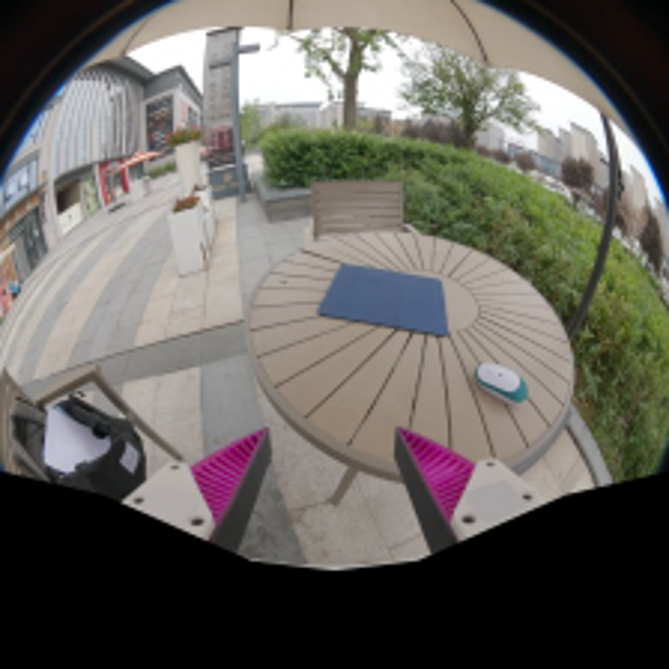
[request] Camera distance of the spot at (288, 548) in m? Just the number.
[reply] 0.73
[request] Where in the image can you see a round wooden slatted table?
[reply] (359, 374)
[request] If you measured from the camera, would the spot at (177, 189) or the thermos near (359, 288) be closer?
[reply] can't see any thermos
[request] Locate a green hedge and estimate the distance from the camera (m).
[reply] (509, 210), 1.65m
